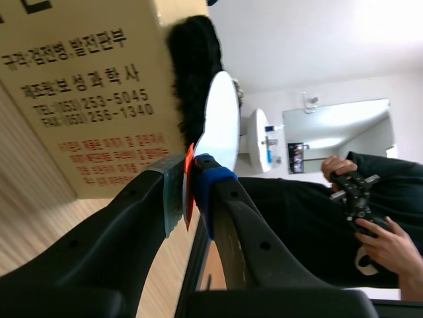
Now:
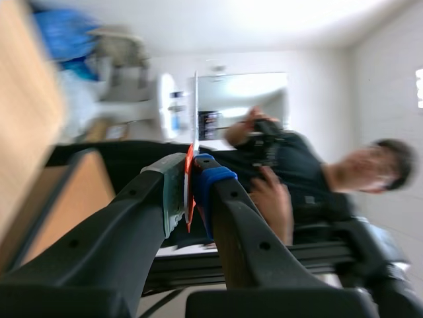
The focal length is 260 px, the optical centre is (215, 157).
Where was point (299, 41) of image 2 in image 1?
[404, 64]
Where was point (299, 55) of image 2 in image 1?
[403, 78]
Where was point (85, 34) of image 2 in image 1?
hidden
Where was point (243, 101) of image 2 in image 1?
[336, 130]
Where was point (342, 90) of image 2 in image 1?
out of view
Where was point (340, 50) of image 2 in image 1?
out of view
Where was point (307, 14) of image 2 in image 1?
[416, 35]
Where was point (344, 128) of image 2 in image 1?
out of view
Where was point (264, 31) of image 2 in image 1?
[362, 59]
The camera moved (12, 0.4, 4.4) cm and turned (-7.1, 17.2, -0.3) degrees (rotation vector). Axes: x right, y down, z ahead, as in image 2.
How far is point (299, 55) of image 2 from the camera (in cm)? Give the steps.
Same point in image 1: (403, 78)
Lens distortion: small
With the camera's turn undone = (403, 78) rotated by (7.1, -17.2, 0.3) degrees = (308, 57)
Parallax in x = 308 - 299 = 9 px, too small to triangulate
Depth ≈ 237.0 cm
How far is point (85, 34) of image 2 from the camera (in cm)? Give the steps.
Same point in image 1: hidden, so can't triangulate
Depth ≈ 168.7 cm
